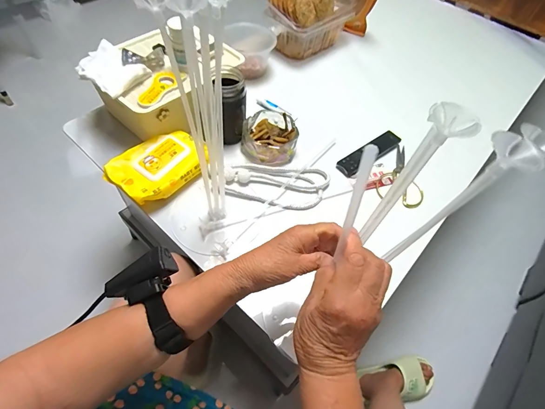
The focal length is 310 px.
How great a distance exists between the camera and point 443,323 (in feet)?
3.326

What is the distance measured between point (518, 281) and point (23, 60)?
2.481m

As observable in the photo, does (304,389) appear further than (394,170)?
No

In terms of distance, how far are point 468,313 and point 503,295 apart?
132 millimetres

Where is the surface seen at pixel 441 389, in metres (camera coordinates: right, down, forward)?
(0.485, 0.529, 0.899)

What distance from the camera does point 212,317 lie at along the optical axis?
12.89 inches

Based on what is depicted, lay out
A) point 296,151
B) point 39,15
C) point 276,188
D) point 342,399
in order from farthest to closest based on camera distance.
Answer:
1. point 39,15
2. point 296,151
3. point 276,188
4. point 342,399

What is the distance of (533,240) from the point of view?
45.21 inches

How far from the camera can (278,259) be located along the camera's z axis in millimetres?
323

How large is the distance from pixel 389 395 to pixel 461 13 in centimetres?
116.0

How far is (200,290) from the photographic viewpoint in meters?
0.318

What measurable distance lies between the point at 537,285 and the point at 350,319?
0.988 metres

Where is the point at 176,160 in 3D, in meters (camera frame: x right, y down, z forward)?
(-0.175, -0.080, 0.573)

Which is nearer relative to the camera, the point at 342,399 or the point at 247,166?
the point at 342,399

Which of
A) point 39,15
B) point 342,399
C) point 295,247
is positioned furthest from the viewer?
point 39,15

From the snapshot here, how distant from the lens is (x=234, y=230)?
1.837ft

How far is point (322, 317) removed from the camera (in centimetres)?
27.8

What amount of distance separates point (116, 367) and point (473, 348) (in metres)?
1.029

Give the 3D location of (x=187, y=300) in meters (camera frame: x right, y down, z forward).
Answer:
(-0.085, 0.095, 0.314)

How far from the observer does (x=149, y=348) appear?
11.72 inches

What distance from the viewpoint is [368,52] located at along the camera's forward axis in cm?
90.8

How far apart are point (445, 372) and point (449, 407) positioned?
8.9 centimetres

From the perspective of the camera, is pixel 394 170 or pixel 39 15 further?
pixel 39 15
